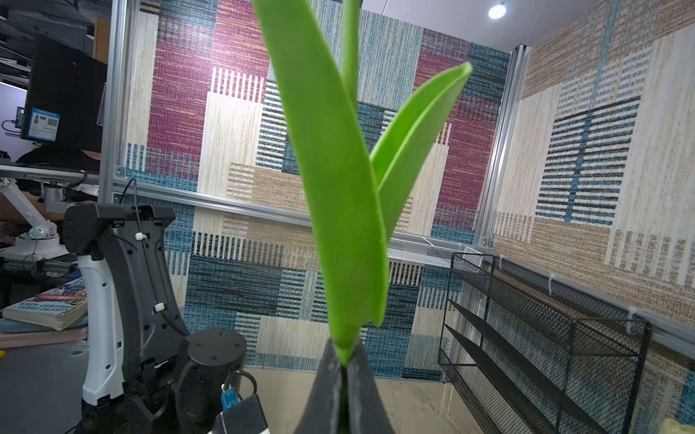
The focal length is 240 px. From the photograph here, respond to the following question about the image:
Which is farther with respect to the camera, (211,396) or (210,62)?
(210,62)

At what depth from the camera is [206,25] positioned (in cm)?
61.0

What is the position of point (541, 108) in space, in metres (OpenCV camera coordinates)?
(0.497, -0.249, 0.614)

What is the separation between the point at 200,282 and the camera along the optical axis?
2.254 feet

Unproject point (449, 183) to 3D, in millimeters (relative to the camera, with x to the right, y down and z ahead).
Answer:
(316, -85, 735)

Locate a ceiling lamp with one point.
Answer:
(497, 11)

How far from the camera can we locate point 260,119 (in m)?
0.65

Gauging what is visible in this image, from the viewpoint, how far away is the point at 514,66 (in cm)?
69.7

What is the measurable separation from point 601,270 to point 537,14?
21.51 inches

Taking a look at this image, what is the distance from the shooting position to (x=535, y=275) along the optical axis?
0.53m

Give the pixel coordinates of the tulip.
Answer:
(338, 195)

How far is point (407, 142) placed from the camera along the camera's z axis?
8.3cm

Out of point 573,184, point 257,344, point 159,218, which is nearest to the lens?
point 159,218

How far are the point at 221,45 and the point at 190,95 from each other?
142 mm

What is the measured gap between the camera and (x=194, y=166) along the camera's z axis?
25.43 inches

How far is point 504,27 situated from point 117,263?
0.92 meters

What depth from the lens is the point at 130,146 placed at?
0.62 metres

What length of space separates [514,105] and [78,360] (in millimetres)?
1264

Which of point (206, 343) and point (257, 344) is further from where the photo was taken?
point (257, 344)
